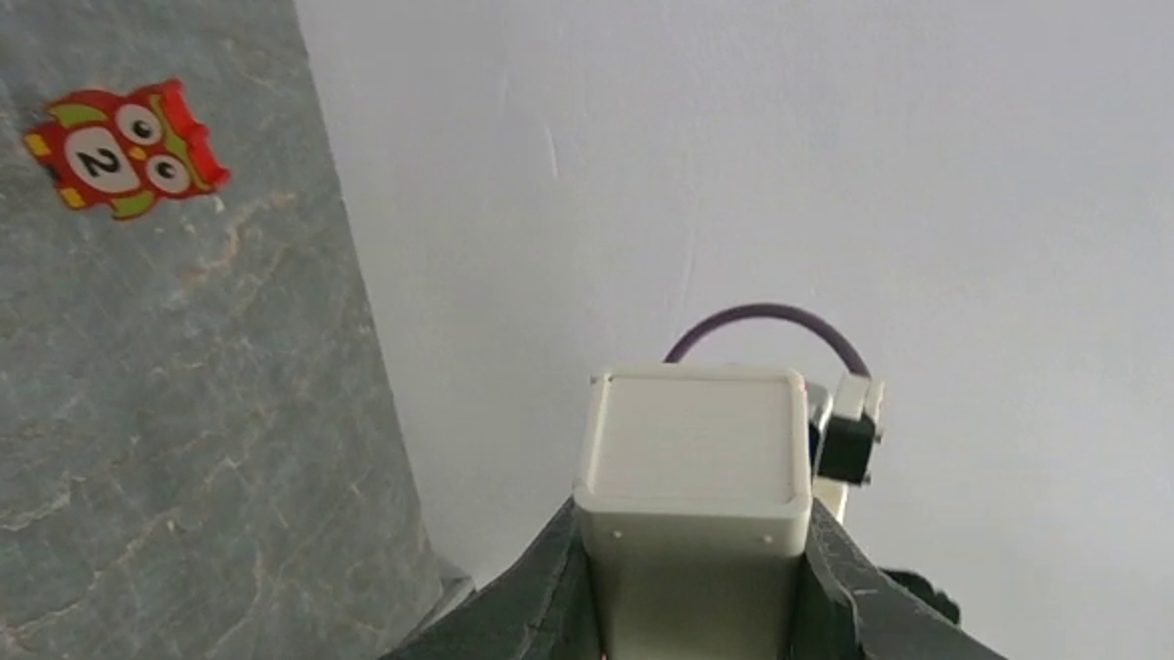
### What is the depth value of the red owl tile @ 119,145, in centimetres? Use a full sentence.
The depth of the red owl tile @ 119,145 is 38.0 centimetres.

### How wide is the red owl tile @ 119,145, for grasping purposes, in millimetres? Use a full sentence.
For the red owl tile @ 119,145, the width is 71 millimetres.

